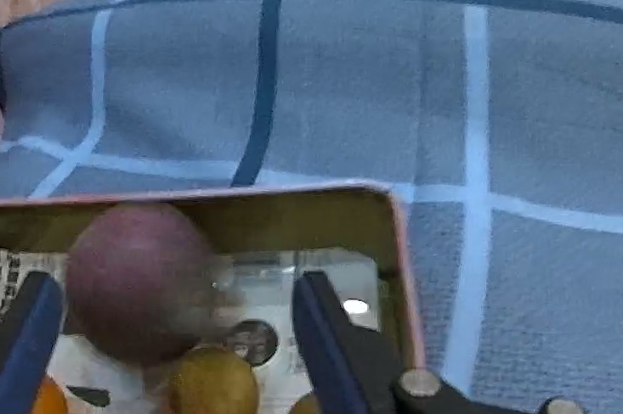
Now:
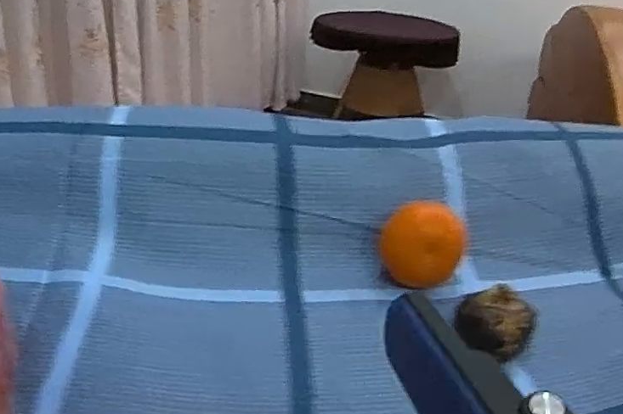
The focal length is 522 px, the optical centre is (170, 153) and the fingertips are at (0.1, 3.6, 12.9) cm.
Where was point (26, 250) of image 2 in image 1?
[375, 155]
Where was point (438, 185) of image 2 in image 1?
out of view
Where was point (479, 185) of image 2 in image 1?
out of view
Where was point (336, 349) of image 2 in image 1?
out of view
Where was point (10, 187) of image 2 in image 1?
[342, 69]
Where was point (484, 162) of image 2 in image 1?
out of view
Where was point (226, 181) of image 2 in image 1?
[611, 75]
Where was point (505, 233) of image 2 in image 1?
out of view
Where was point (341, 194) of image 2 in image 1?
out of view
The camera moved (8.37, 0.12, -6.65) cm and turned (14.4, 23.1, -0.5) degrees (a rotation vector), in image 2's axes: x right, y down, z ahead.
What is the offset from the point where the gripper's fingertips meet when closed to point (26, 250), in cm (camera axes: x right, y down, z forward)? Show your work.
Same point in image 1: (375, 155)
Lens distortion: too large to triangulate
Estimated depth: about 29.7 cm
Right of the camera: about -8.5 cm
Down from the camera: about 5.8 cm
Offset = (right, down, depth) - fingertips = (-8.5, 5.8, 29.7) - (0.1, 3.6, 12.9) = (-8.6, 2.2, 16.8) cm
Between the fingers? no
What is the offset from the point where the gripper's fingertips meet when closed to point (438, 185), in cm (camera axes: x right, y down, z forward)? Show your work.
Same point in image 1: out of view, so can't triangulate
Estimated depth: about 28.5 cm
Right of the camera: about 16.2 cm
Down from the camera: about 1.9 cm
Offset = (right, down, depth) - fingertips = (16.2, 1.9, 28.5) - (0.1, 3.6, 12.9) = (16.1, -1.7, 15.6) cm
Between the fingers? no
